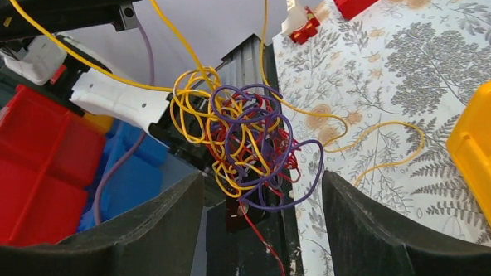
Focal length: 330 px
In the left-right direction, how far is the yellow bin at (489, 142) from the fingers?
A) left: 18.2 centimetres B) right: 18.2 centimetres
B) right: 18.2 centimetres

how far in front of the tool tip is the yellow bin at (489, 142), along the approach
A) 37.6 centimetres B) 3.9 centimetres C) 17.7 centimetres D) 8.4 centimetres
D) 8.4 centimetres

